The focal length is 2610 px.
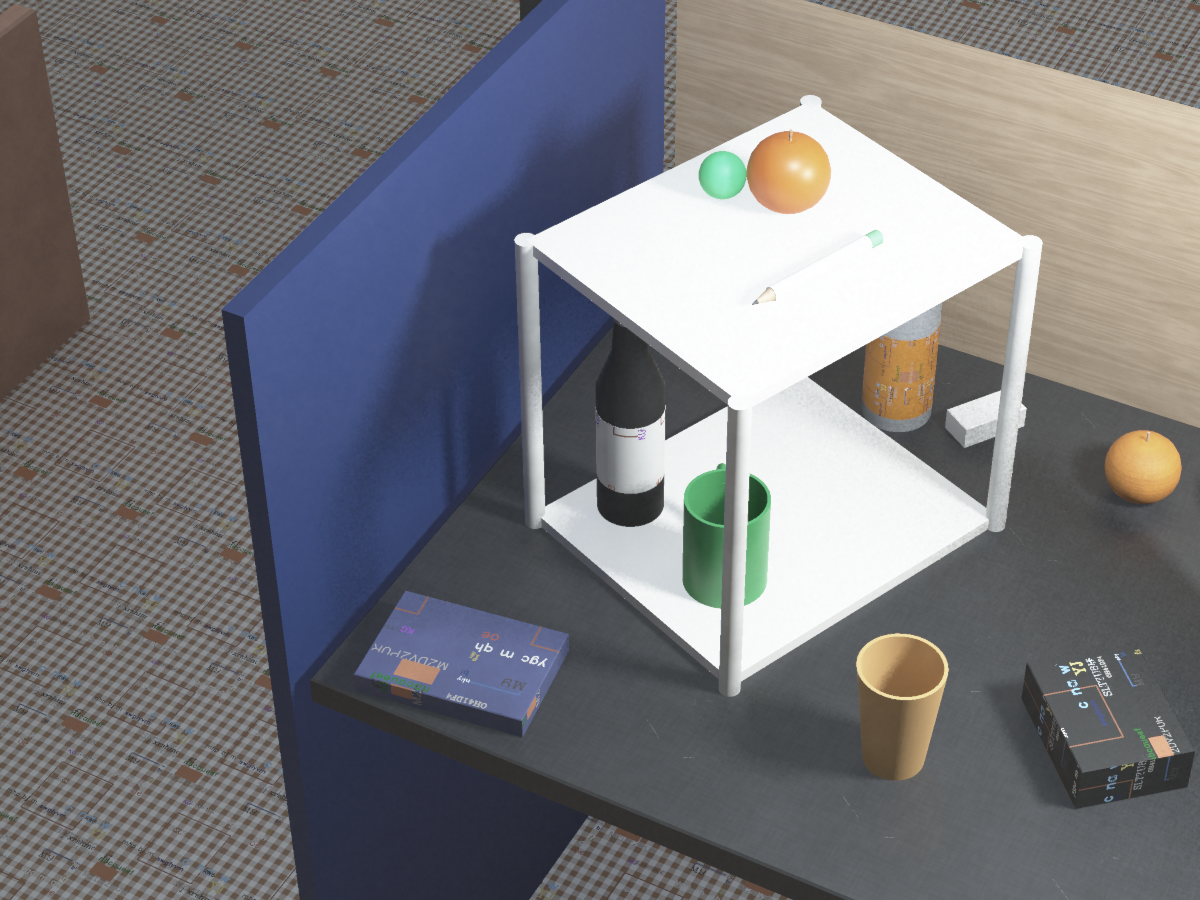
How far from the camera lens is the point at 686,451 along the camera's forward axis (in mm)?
2377

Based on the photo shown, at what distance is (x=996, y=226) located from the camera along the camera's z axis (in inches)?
83.67

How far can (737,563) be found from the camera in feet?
6.77

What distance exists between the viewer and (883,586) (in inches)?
88.48

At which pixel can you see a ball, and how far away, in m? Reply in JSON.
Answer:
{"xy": [722, 175], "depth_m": 2.128}

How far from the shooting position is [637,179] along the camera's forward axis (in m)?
2.51

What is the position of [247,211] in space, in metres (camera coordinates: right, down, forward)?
(-0.521, -0.353, 3.852)

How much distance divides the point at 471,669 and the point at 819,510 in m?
0.36

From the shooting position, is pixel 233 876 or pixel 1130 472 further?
pixel 233 876

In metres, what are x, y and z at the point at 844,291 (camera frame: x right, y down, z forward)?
(0.194, -0.125, 2.063)

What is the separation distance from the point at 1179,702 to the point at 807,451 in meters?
0.42

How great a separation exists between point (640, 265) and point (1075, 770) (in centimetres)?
52.8

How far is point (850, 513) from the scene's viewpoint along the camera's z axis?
231.3cm

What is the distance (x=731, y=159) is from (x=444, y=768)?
73.5 centimetres

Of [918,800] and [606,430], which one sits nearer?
[918,800]

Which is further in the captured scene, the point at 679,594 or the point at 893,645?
the point at 679,594

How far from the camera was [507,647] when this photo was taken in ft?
7.15

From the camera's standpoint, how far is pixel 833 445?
2.38 m
